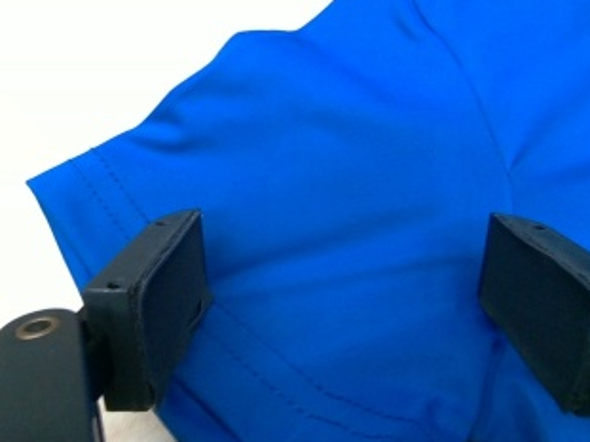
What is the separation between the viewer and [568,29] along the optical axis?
0.14 metres

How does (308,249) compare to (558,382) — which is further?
(308,249)

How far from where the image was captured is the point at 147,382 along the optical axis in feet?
0.22

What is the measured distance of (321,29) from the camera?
137 millimetres

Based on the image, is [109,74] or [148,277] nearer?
[148,277]

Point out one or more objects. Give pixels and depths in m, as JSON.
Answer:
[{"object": "sleeve", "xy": [190, 179], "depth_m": 0.105}]

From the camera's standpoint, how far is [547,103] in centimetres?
12.8

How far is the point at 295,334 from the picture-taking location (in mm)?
92

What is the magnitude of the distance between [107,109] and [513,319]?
0.12 metres

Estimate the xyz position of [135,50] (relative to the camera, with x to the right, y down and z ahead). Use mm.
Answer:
(-53, -57, 137)

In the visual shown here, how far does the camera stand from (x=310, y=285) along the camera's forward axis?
0.318 ft

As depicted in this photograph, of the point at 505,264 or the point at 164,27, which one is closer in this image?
the point at 505,264

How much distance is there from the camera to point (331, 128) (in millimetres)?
114

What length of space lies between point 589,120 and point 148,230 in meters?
0.13

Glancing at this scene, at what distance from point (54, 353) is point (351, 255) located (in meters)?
0.07

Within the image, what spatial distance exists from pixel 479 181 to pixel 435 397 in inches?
2.30

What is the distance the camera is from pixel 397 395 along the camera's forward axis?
8.7 cm

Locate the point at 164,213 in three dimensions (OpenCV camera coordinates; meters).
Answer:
(-0.032, -0.002, 0.101)
